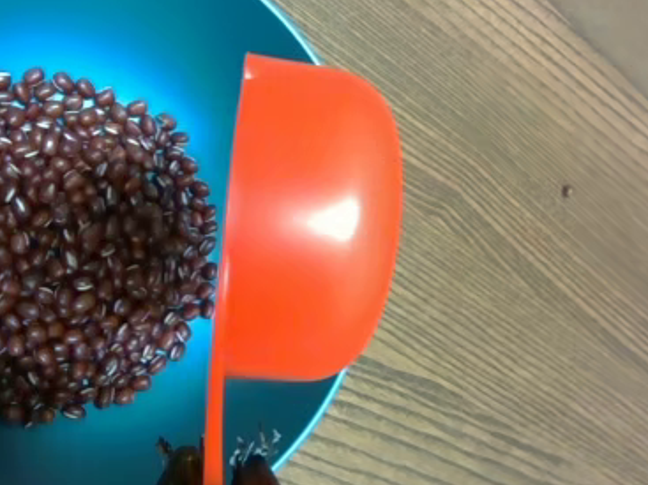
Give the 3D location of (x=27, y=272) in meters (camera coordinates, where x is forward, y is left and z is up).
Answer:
(0.167, 0.093, -0.009)

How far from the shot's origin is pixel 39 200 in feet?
0.561

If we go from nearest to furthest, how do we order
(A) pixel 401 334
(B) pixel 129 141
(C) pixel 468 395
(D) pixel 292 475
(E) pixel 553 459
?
1. (B) pixel 129 141
2. (D) pixel 292 475
3. (A) pixel 401 334
4. (C) pixel 468 395
5. (E) pixel 553 459

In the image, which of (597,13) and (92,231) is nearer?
(92,231)

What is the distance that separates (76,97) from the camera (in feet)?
0.615

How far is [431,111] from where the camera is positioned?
335 mm

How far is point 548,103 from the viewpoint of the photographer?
384 mm

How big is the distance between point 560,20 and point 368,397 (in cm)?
27.2

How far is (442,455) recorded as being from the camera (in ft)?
1.052

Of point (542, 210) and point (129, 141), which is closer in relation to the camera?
point (129, 141)

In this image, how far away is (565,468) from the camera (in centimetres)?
36.9

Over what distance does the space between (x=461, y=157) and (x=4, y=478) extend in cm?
28.2

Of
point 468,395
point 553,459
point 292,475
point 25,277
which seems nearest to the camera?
point 25,277

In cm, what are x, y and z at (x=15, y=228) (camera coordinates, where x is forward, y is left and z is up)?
(16.8, 9.7, 0.5)

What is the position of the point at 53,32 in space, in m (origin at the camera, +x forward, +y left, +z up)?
(0.177, 0.088, 0.069)

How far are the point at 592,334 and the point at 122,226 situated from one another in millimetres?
317

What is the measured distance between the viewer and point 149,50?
0.623 feet

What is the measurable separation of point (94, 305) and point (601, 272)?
33.2cm

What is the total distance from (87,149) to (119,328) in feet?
0.203

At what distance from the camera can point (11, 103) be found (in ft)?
0.577

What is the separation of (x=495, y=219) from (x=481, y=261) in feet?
0.090

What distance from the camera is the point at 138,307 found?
0.627 ft
